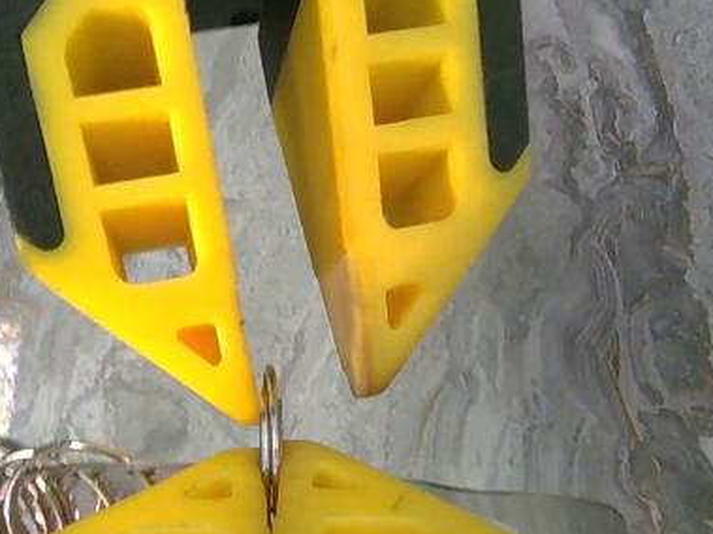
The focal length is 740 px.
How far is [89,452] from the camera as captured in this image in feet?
0.870

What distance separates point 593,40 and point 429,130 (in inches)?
13.74

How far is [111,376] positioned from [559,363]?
17.9 cm

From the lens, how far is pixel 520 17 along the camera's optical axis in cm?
9.8

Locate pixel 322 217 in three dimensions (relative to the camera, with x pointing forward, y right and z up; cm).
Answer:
(11.1, -0.5, 0.8)

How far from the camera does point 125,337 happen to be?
3.54 inches

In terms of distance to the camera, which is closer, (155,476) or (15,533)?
(15,533)

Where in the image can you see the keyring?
[269, 403]

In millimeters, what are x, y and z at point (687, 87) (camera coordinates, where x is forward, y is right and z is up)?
(399, 171, 94)

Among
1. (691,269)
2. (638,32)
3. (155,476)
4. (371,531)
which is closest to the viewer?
(371,531)

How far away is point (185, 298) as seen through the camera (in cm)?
9.1

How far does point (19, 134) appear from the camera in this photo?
0.269 feet

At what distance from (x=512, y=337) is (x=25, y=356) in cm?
19.7

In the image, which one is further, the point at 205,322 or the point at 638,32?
the point at 638,32

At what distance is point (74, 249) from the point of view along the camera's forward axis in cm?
8.6

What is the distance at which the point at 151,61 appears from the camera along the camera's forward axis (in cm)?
9.3

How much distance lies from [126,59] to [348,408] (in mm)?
216

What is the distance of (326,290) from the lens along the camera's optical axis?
116 mm
